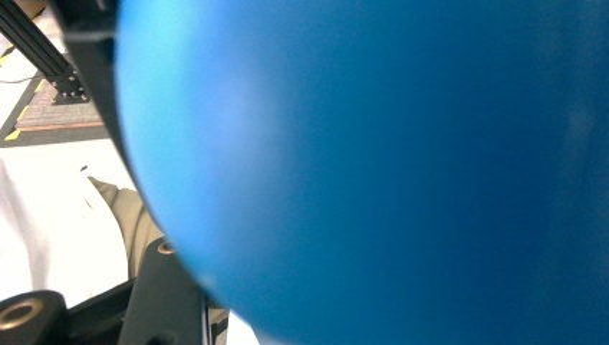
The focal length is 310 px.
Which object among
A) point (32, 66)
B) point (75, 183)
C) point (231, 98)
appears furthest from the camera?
point (32, 66)

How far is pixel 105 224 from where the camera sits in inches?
14.07

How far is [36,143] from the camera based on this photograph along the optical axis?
1.220 metres

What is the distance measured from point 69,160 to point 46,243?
96.7 cm

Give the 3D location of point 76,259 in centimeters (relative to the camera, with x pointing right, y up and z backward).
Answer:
(-23.7, -9.1, -32.3)

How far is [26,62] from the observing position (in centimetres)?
150.0

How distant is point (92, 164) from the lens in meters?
1.082

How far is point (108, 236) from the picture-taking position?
13.76 inches

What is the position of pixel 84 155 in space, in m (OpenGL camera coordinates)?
(-0.786, 0.057, -1.108)

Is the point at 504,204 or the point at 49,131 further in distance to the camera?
the point at 49,131

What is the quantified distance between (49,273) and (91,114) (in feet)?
4.047

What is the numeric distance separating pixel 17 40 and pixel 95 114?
14.54 inches

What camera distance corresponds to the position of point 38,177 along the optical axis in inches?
14.55

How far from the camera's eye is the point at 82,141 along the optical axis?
3.984ft

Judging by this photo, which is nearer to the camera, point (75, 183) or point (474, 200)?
point (474, 200)

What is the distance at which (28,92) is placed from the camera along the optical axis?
1.390 metres

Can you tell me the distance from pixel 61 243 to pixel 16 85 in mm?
1593
